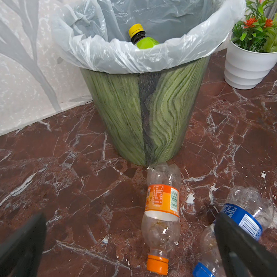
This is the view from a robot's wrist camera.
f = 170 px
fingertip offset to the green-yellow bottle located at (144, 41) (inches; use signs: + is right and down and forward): (1.2, -3.0, 11.4)
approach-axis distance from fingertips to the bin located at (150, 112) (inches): 6.4
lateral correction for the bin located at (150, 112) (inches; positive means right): 1.3
